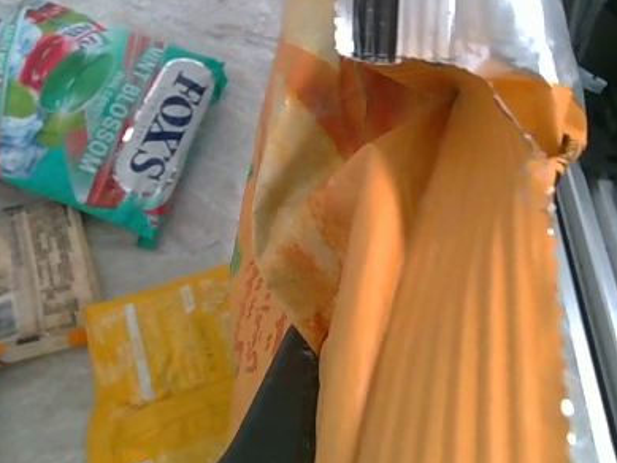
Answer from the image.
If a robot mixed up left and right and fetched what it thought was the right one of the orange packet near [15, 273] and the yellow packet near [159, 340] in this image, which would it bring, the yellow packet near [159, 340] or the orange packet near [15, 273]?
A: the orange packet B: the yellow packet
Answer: A
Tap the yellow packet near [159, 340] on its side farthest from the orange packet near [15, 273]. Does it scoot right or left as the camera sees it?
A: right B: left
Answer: B
